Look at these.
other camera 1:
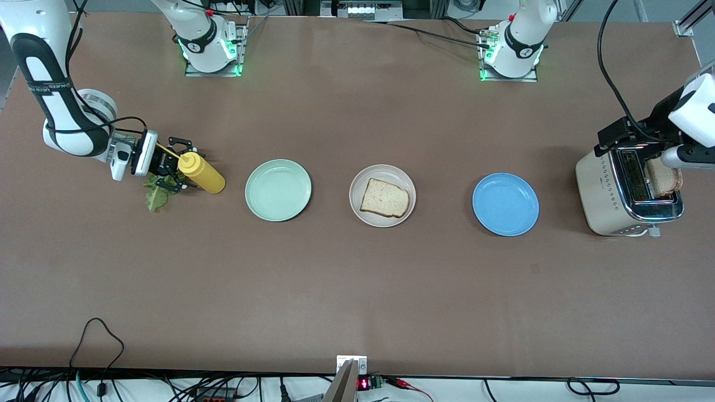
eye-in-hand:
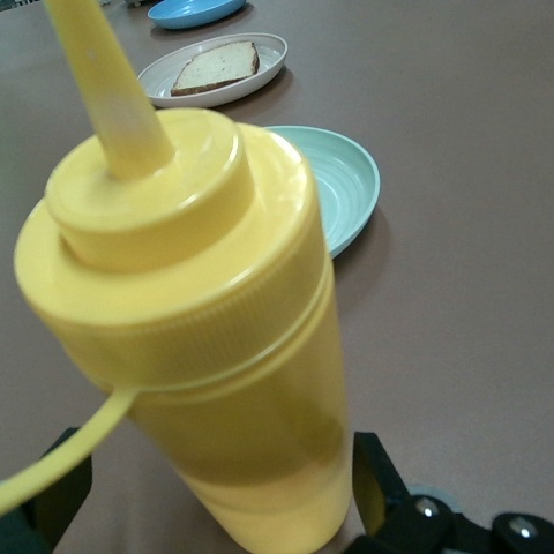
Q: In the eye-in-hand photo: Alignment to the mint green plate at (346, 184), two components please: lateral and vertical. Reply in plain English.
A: Before approaching the mint green plate at (346, 184), the arm must first move 3.3 inches to the right and 4.4 inches up.
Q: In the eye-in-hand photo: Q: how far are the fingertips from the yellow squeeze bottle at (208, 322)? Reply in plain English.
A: Straight-line range from the fingertips to the yellow squeeze bottle at (208, 322): 4.2 inches.
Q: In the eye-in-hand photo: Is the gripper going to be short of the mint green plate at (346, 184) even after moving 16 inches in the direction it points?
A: no
